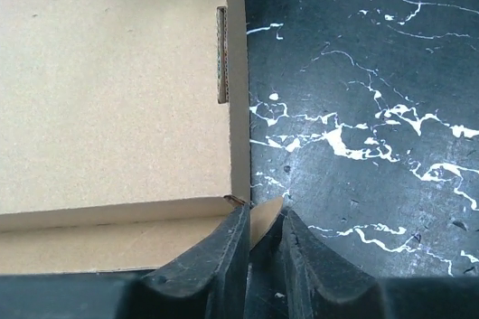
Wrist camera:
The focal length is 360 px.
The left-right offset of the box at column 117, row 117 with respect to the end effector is 2.6 inches left.
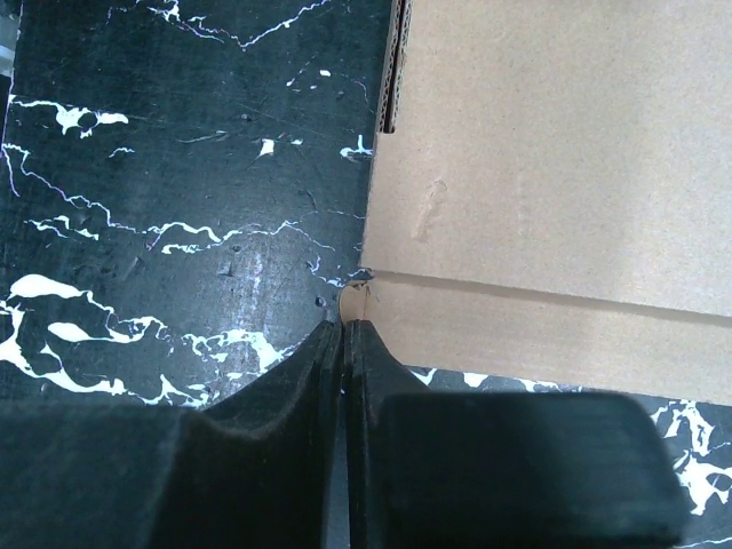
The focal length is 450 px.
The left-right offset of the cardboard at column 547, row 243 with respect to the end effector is 2.6 inches right.
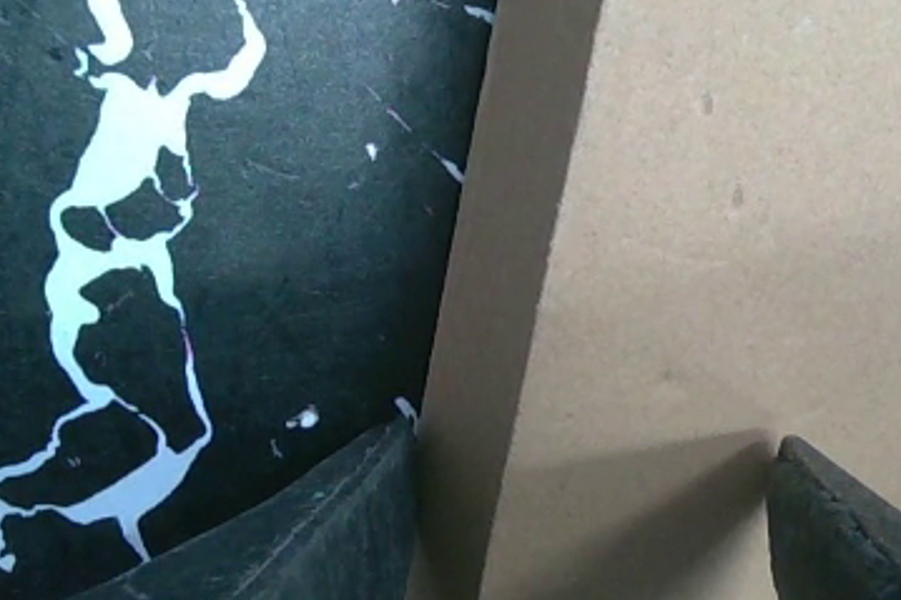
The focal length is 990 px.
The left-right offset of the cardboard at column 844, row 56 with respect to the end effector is 1.4 inches right.
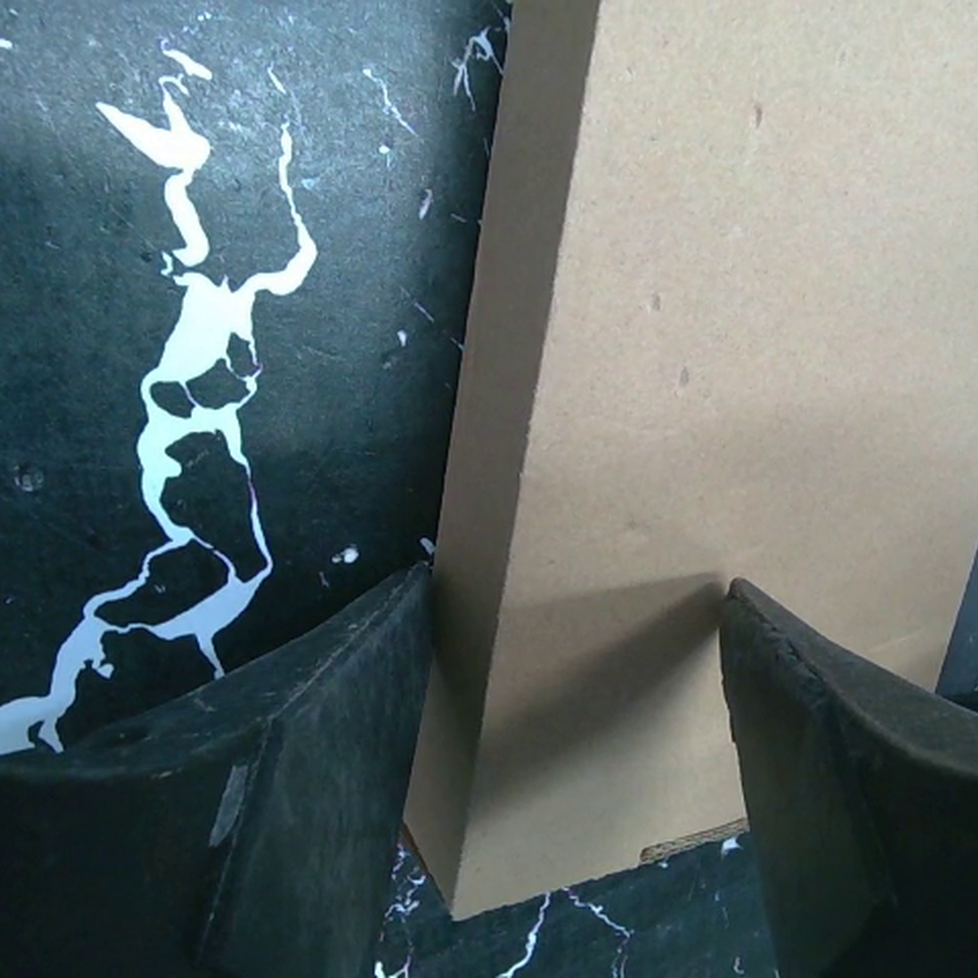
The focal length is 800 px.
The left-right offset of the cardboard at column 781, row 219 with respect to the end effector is 1.4 inches right.
